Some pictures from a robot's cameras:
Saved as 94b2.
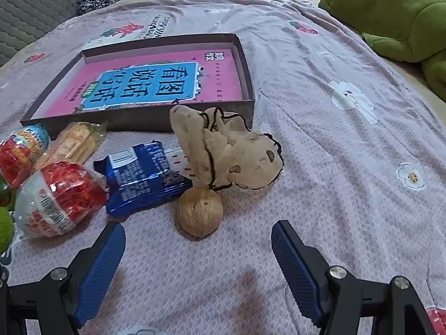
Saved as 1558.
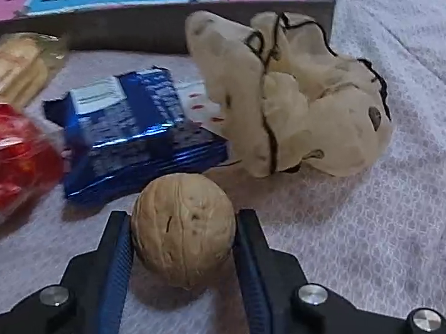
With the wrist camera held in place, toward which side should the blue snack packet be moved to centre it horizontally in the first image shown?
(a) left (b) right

(b)

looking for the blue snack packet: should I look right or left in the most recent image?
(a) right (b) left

(b)

